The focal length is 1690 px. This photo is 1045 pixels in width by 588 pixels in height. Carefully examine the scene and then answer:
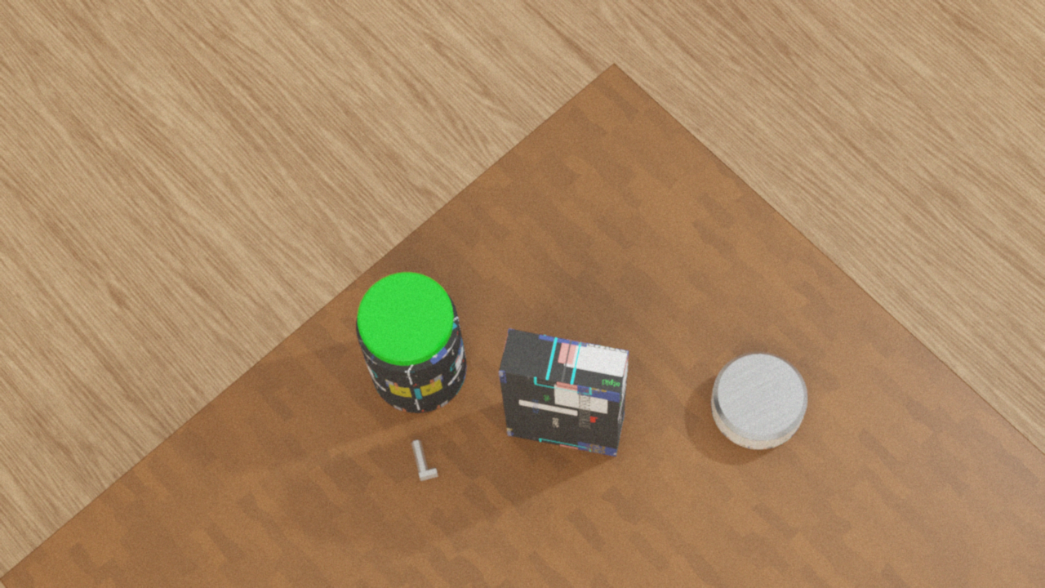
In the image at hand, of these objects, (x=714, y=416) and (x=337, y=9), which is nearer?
(x=714, y=416)

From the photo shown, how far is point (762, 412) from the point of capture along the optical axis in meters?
1.516

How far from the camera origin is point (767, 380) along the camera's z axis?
60.14 inches

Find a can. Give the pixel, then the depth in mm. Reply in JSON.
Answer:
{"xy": [758, 400], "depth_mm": 1521}

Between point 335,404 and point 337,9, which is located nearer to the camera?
point 335,404

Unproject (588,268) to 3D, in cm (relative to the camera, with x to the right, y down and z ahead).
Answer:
(6.3, -2.5, 161.3)

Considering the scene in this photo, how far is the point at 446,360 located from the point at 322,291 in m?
1.090

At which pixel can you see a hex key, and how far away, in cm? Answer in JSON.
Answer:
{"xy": [422, 462], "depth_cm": 153.8}

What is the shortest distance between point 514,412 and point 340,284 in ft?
3.589

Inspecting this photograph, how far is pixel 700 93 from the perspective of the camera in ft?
8.662

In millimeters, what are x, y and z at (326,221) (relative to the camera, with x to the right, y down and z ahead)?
(-300, -110, 2579)

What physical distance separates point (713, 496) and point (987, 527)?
0.801ft

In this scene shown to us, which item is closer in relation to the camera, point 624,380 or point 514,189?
point 624,380

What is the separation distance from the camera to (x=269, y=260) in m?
2.557

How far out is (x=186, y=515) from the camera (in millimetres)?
1535

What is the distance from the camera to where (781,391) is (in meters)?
1.523

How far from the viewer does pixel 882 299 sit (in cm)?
249.9

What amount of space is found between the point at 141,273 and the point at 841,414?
1.338 metres

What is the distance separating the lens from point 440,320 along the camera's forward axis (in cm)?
144.9
